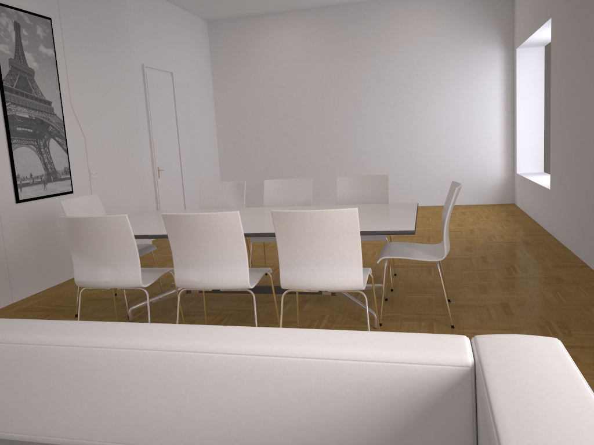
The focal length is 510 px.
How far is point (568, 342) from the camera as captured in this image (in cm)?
307

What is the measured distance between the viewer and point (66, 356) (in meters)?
1.25

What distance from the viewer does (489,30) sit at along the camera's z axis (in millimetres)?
8229

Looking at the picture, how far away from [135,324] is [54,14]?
196 inches

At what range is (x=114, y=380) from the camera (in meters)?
1.21

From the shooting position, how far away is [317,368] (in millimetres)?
1092

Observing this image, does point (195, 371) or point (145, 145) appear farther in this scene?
point (145, 145)

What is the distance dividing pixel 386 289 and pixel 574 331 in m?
1.49

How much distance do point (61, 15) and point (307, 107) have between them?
4621mm

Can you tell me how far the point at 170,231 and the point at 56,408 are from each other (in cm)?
180

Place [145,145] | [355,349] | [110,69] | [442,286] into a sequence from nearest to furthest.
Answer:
[355,349]
[442,286]
[110,69]
[145,145]

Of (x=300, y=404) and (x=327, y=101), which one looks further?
(x=327, y=101)

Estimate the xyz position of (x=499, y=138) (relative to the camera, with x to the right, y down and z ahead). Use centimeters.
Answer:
(333, -121, 844)

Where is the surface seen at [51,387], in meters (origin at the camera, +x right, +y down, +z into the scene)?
(-0.59, 0.43, 1.25)

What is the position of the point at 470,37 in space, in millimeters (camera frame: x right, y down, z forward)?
(2798, -2821, 8310)

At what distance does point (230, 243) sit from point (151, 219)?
4.89ft

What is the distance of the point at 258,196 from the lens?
960 cm

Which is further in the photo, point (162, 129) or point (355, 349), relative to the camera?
point (162, 129)

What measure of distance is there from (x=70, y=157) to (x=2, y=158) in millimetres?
903

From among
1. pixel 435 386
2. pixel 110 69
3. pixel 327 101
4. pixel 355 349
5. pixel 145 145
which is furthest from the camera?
pixel 327 101

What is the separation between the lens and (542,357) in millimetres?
1003

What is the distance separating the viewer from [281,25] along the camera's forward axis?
29.6ft

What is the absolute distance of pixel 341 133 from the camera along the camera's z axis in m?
9.05
